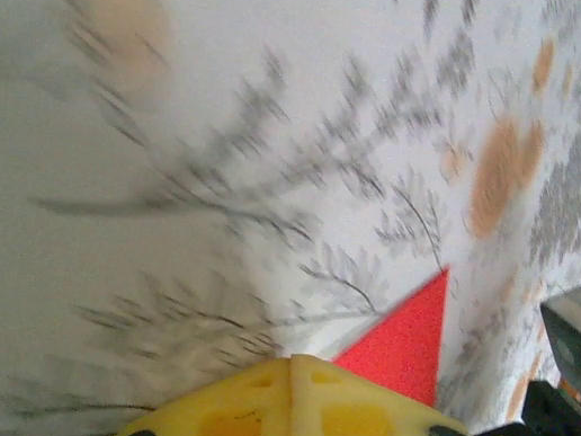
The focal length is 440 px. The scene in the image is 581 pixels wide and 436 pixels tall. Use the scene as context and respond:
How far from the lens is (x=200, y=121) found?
0.213 ft

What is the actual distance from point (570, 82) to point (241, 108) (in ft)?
0.705

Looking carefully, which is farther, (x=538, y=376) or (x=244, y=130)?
(x=538, y=376)

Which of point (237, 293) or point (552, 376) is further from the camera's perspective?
point (552, 376)

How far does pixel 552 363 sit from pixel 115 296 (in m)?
0.463

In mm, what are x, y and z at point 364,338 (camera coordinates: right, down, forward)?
(20, 32, 118)

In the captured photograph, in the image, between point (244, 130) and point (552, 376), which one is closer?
point (244, 130)

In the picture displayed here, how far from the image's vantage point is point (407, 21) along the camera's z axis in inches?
3.89

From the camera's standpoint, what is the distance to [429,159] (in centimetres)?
12.3

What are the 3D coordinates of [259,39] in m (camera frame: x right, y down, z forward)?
(-0.005, -0.028, 0.069)

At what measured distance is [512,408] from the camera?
31.5 centimetres

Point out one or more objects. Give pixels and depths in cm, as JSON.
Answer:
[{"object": "sheet", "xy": [410, 336], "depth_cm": 14.3}]

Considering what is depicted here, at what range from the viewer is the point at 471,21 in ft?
0.403

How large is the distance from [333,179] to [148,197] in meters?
0.043

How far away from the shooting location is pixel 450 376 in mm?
187

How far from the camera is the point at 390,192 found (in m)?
0.111

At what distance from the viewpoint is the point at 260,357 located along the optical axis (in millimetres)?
88

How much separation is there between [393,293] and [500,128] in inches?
3.11
